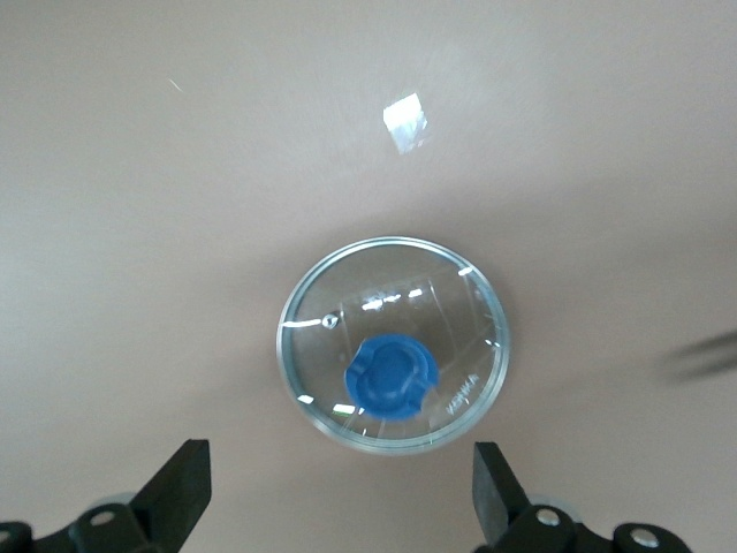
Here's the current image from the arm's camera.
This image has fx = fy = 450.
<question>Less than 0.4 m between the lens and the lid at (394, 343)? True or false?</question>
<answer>True.</answer>
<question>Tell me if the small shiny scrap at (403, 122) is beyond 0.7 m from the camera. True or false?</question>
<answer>False.</answer>
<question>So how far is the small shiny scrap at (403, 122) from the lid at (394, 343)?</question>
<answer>0.151 m.</answer>
